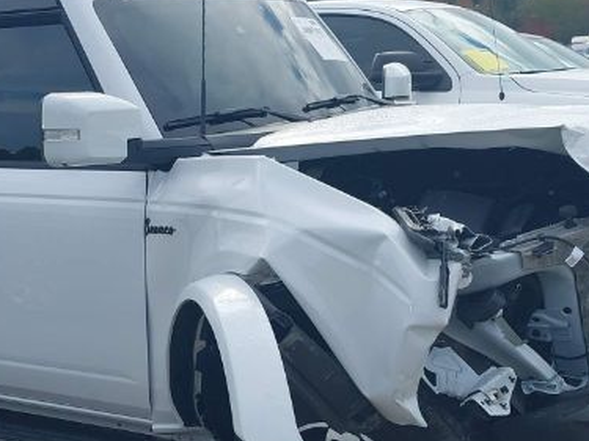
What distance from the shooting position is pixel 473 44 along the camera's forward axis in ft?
31.5

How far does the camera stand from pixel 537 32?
42.9 feet

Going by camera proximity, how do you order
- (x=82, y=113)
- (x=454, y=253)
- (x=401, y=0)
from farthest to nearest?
1. (x=401, y=0)
2. (x=82, y=113)
3. (x=454, y=253)

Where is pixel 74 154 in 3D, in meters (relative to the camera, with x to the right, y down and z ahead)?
(-0.71, -0.21, 3.93)

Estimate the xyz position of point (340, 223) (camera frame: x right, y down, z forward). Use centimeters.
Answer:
(13, 1, 346)

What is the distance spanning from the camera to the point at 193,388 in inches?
165

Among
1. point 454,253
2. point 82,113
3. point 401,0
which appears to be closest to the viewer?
point 454,253

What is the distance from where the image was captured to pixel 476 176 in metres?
4.20

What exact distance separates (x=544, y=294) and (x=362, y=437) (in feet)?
2.37

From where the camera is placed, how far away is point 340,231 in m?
3.44

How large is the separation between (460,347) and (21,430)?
75.1 inches

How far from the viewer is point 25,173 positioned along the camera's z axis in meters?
4.57

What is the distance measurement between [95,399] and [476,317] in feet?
5.30

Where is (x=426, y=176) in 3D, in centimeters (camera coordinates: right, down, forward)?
(45, -15, 427)

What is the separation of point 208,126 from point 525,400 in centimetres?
162

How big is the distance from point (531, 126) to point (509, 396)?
78 cm

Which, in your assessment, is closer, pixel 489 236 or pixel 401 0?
pixel 489 236

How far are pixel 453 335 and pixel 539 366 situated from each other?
0.87ft

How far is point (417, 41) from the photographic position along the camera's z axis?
9243 millimetres

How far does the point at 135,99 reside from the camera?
439cm

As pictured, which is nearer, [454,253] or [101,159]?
[454,253]

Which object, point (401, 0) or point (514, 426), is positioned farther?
point (401, 0)

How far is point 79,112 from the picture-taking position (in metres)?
3.88
